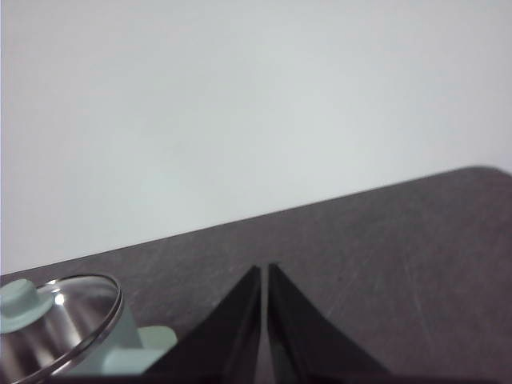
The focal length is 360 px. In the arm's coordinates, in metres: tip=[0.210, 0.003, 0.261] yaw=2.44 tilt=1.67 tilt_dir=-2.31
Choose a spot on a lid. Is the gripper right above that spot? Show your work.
Lid: pixel (57, 323)
Going straight down, the gripper lands: below the picture
Offset right in the picture ≈ -0.242 m
Offset up in the picture ≈ 0.207 m
Picture right, in the arm's axes = (cos(yaw), sin(yaw)) = (cos(2.44), sin(2.44)) = (-0.764, 0.645)
Picture up, in the arm's axes = (-sin(yaw), cos(yaw)) = (-0.645, -0.764)
Move = offset right × picture right + offset up × picture up = -0.242 × (-0.764, 0.645) + 0.207 × (-0.645, -0.764) = (0.051, -0.314) m
Goal = tip + move = (0.210, 0.003) + (0.051, -0.314) = (0.261, -0.311) m
Length of the move = √(0.051² + (-0.314)²) = 0.318 m
Lined up (within 0.02 m)? 0.318 ≥ 0.02, so no
